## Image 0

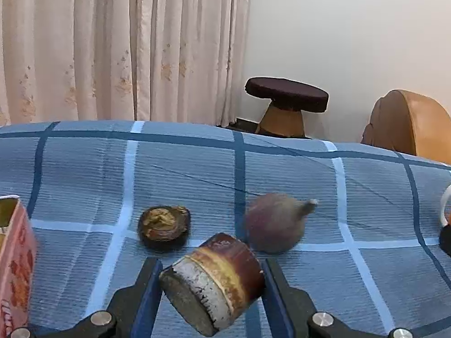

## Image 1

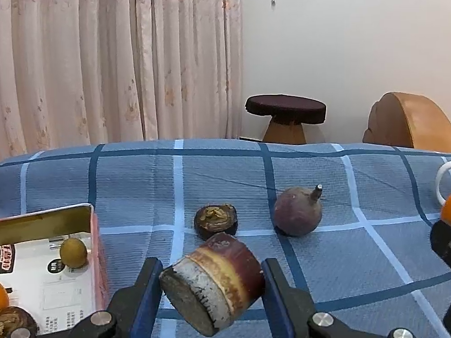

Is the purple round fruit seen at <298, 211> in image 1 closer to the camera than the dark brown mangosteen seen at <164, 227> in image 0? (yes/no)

no

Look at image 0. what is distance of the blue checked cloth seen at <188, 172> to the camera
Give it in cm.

26.0 centimetres

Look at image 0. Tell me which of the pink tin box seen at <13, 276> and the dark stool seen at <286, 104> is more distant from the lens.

the dark stool

